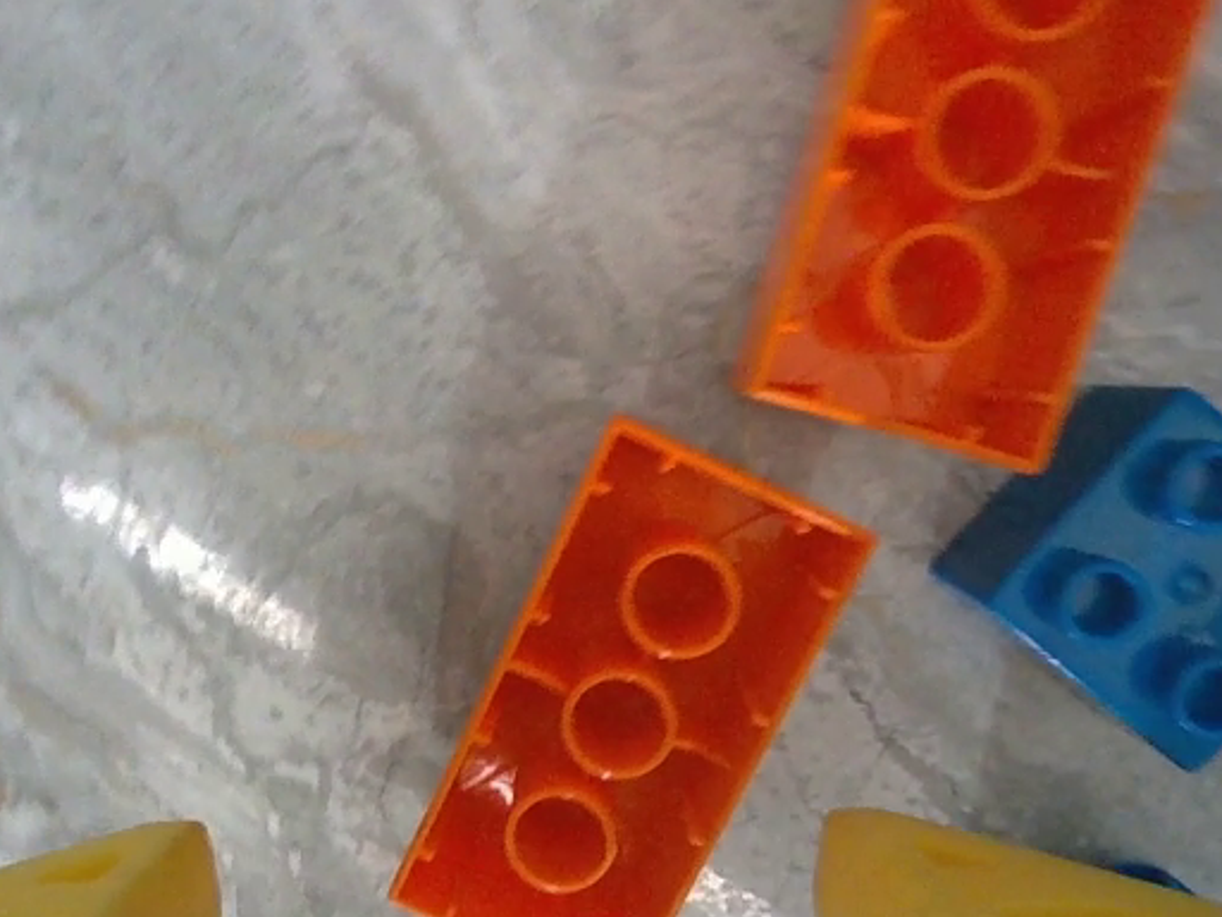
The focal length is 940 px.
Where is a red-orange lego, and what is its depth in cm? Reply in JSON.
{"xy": [690, 588], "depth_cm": 11.2}
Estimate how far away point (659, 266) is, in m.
0.120
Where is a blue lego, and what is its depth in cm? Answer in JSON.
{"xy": [1120, 559], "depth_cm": 10.1}
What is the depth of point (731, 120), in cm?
11.7
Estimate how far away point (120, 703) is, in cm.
13.6
